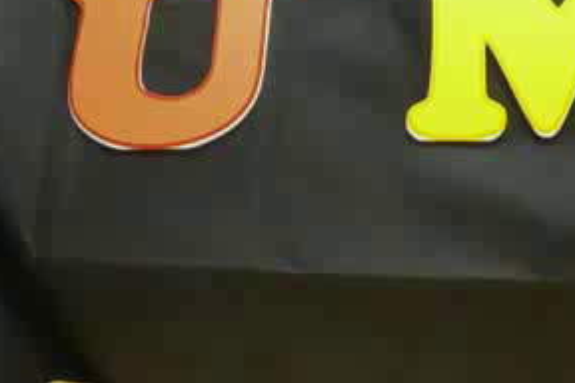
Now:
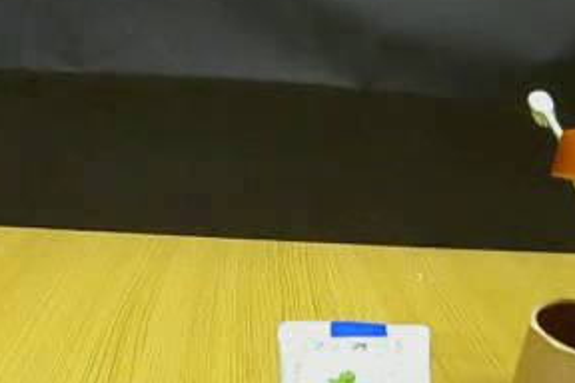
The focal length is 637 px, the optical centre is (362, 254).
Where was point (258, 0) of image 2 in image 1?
[452, 206]
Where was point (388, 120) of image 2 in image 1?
[570, 301]
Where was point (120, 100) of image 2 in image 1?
[340, 292]
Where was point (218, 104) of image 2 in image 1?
[425, 295]
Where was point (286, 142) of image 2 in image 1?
[484, 325]
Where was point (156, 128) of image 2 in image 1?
[372, 316]
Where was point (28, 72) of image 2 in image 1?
[257, 266]
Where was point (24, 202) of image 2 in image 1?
[253, 376]
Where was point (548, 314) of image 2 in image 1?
out of view
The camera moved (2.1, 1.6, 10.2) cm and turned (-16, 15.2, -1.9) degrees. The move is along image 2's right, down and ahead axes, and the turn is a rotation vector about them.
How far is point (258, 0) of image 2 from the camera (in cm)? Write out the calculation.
Same point in image 1: (452, 206)
Lens distortion: too large to triangulate
Estimated depth ≈ 53.7 cm
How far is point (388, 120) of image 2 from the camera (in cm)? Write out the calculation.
Same point in image 1: (570, 301)
Lens distortion: too large to triangulate
Estimated depth ≈ 59.6 cm
